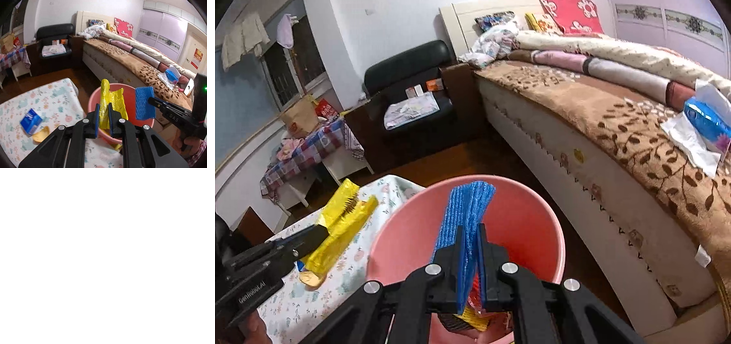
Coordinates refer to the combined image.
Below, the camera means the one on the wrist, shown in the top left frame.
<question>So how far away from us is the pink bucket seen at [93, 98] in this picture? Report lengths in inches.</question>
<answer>It's roughly 9.5 inches from the lens.</answer>
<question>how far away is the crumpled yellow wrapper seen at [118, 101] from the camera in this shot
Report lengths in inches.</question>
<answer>I'd estimate 5.6 inches.</answer>
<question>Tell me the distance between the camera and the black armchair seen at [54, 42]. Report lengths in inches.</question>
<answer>I'd say 41.4 inches.</answer>
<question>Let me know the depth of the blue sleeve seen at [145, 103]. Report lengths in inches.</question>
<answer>The blue sleeve seen at [145, 103] sits about 7.0 inches away.</answer>
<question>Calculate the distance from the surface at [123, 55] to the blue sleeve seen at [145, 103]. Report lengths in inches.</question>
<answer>About 23.4 inches, straight-line.</answer>
